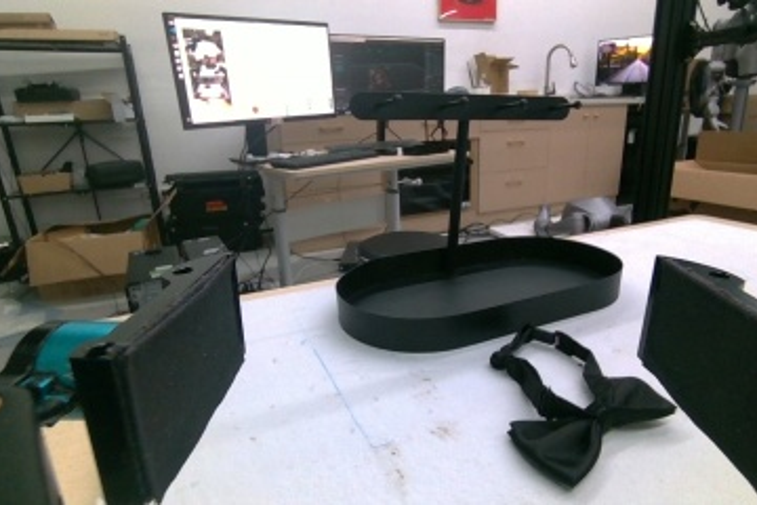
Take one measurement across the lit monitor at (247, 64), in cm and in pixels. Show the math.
Physical size ≈ 59.8 cm
Opposite edges: (174, 71), (331, 57)
Size in pixels = sqrt((331 - 174)^2 + (71 - 57)^2) = 158 px
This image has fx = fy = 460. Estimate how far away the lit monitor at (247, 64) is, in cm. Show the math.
Depth = focal length * physical size / size in pixels = 460 * 59.8 / 158 = 174.1 cm
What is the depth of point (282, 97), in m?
1.737
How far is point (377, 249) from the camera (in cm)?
141.0
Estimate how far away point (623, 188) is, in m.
3.614
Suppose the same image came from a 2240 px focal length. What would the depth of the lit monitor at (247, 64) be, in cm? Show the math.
Depth = focal length * physical size / size in pixels = 2240 * 59.8 / 158 = 847.8 cm
